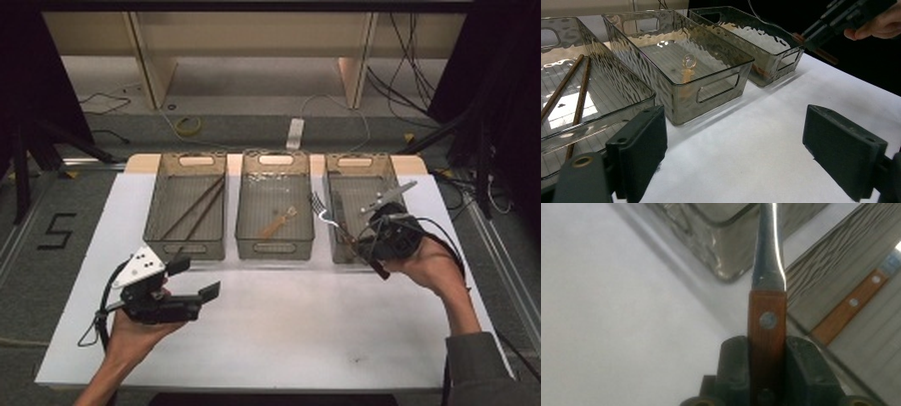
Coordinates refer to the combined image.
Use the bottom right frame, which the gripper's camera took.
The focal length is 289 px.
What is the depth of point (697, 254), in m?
0.227
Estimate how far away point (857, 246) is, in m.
0.235
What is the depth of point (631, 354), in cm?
21.8
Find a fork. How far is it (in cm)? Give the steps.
Pixel: (765, 340)
Opposite edges: (748, 339), (785, 340)
Span in the image = sqrt((785 - 748)**2 + (340 - 339)**2) = 37 px
Real span ~ 1.1 cm
Depth = focal length * real span / span in the image = 289 * 1.1 / 37 = 8.6 cm
